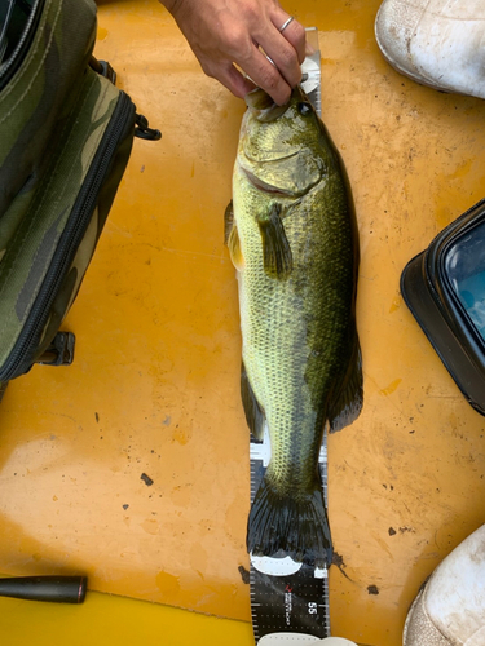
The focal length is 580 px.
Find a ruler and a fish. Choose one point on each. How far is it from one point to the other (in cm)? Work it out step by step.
Ruler: at (281, 575), depth ≈ 61.9 cm
Fish: at (295, 312), depth ≈ 55.1 cm
Difference across the image ≈ 27.9 cm
Depth difference = 61.9 - 55.1 = 6.8 cm
Distance = √(difference across the image² + depth difference²) = √(27.9² + 6.8²) = 28.7 cm
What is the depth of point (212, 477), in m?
0.642
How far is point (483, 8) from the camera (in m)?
0.583
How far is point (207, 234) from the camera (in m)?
0.654
